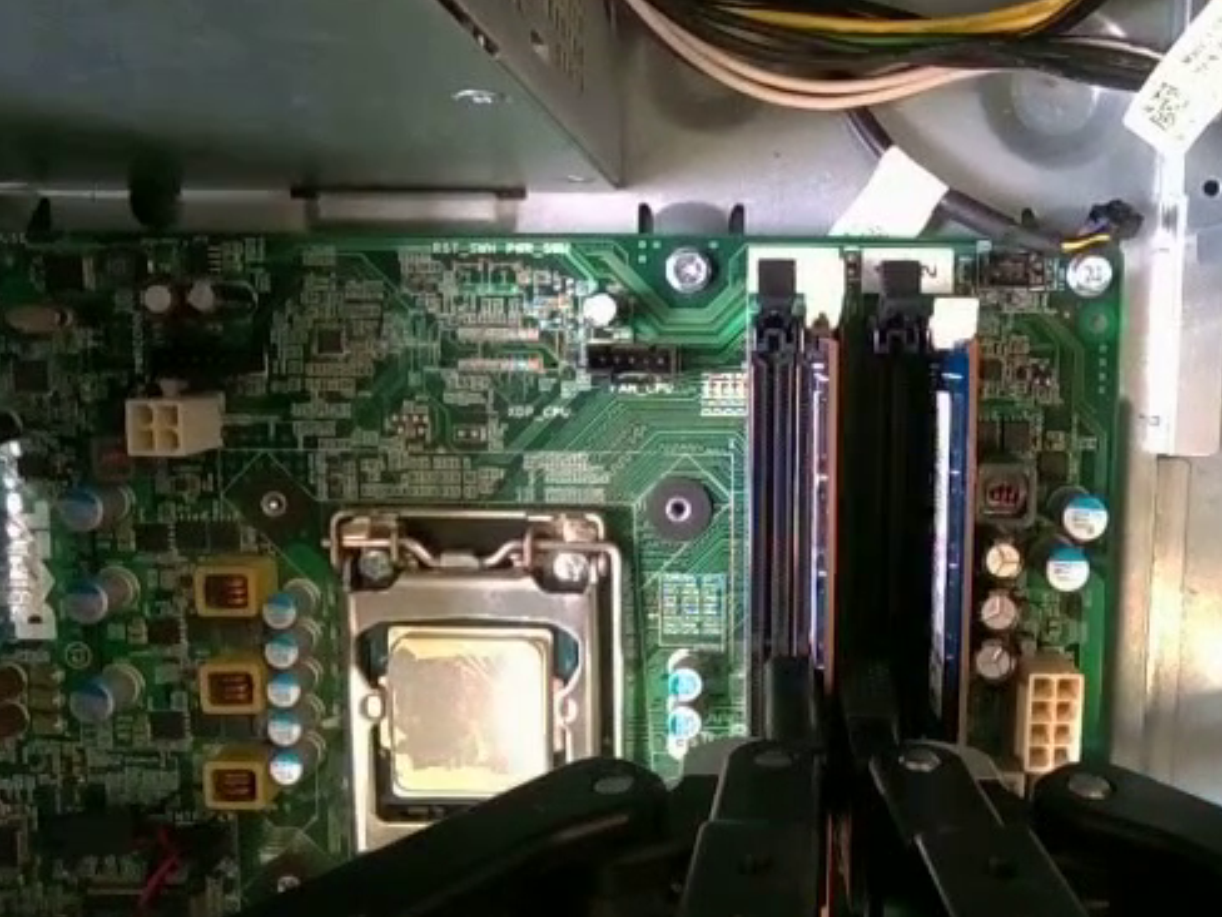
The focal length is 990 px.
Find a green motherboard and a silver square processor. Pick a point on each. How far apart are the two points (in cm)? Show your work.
Green motherboard: at (344, 532), depth ≈ 17.9 cm
Silver square processor: at (467, 732), depth ≈ 18.3 cm
Difference across the image ≈ 4.3 cm
Depth difference = 18.3 − 17.9 = 0.4 cm
Total distance = √(difference across the image² + depth difference²) = √(4.3² + 0.4²) = 4.3 cm
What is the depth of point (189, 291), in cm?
17.5
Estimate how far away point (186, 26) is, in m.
0.085
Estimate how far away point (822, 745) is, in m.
0.129
